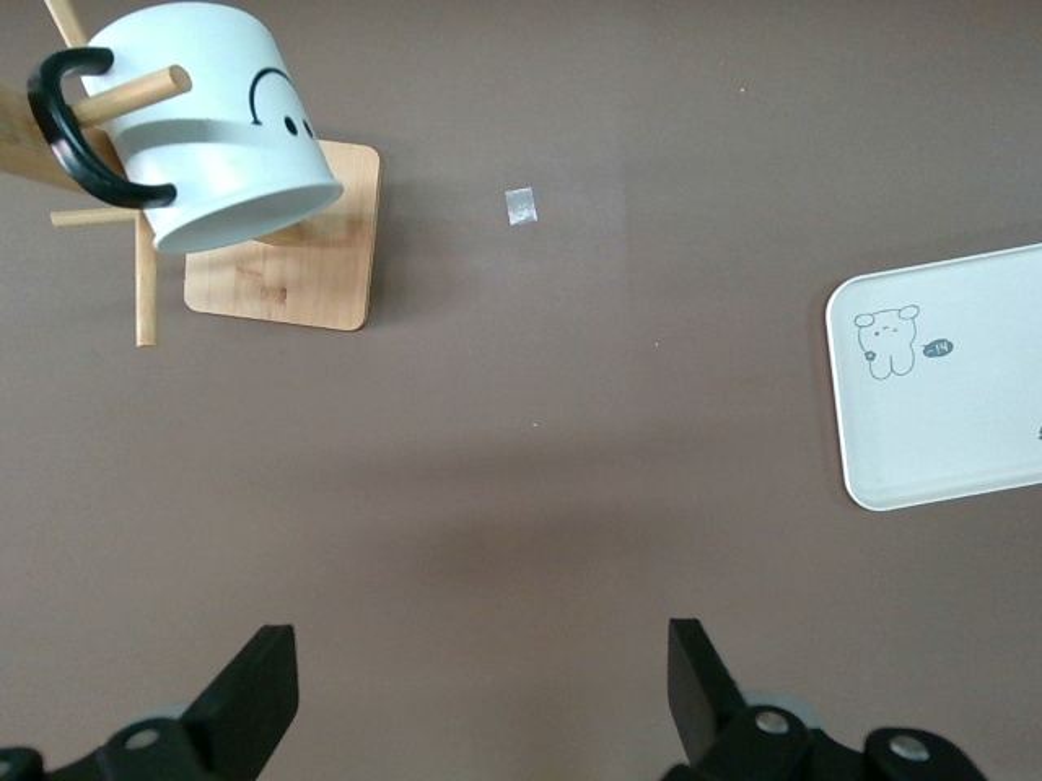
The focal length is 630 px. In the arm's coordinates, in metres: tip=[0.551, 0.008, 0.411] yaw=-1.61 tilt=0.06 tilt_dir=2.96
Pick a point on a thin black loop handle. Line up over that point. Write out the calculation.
Thin black loop handle: pixel (56, 121)
Where the gripper would land: (518, 399)
Gap right in the image ≈ -0.155 m
Gap up in the image ≈ 0.154 m
Image right, in the arm's axes = (cos(yaw), sin(yaw)) = (cos(-1.61), sin(-1.61)) = (-0.039, -0.999)
Image up, in the arm's axes = (-sin(yaw), cos(yaw)) = (0.999, -0.039)
Move = gap right × image right + gap up × image up = -0.155 × (-0.039, -0.999) + 0.154 × (0.999, -0.039) = (0.160, 0.149) m
New position = tip + move = (0.551, 0.008) + (0.160, 0.149) = (0.711, 0.157) m
Length of the move = √(0.160² + 0.149²) = 0.219 m
Lined up before moving (within 0.02 m)? 0.219 ≥ 0.02, so no
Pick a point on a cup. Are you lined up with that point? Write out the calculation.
Cup: pixel (225, 166)
Where the gripper would land: (518, 399)
Gap right in the image ≈ -0.116 m
Gap up in the image ≈ 0.147 m
Image right, in the arm's axes = (cos(yaw), sin(yaw)) = (cos(-1.61), sin(-1.61)) = (-0.039, -0.999)
Image up, in the arm's axes = (-sin(yaw), cos(yaw)) = (0.999, -0.039)
Move = gap right × image right + gap up × image up = -0.116 × (-0.039, -0.999) + 0.147 × (0.999, -0.039) = (0.151, 0.110) m
New position = tip + move = (0.551, 0.008) + (0.151, 0.110) = (0.702, 0.118) m
Length of the move = √(0.151² + 0.110²) = 0.187 m
Lined up (within 0.02 m)? 0.187 ≥ 0.02, so no
